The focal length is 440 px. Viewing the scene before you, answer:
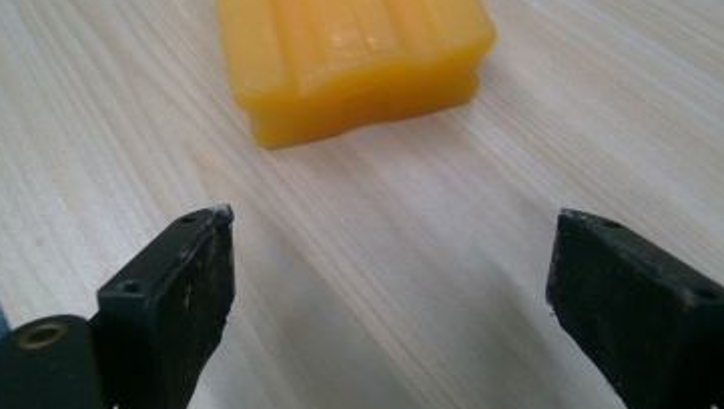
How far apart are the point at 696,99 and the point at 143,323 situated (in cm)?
17.4

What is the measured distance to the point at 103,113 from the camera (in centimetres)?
14.7

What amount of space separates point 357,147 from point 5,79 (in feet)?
0.434

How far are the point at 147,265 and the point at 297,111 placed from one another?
0.220 feet

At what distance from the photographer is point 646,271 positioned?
69 mm

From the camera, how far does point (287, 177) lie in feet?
0.451

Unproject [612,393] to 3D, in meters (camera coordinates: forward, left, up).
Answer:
(0.116, -0.065, -0.049)

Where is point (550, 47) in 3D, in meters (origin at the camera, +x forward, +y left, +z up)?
(0.155, -0.067, 0.056)

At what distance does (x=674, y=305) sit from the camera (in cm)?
6.4

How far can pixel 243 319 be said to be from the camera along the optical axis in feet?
0.400

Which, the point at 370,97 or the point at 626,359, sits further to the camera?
the point at 370,97

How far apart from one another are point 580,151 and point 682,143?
33 millimetres

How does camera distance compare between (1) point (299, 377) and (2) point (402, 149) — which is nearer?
(1) point (299, 377)

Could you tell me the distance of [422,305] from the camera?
123 mm

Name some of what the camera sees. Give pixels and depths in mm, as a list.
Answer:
- orange block (345, 35): 118 mm

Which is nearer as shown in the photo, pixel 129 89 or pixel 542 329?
pixel 542 329

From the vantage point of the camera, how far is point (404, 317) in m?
0.122

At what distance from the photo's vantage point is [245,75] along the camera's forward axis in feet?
0.373
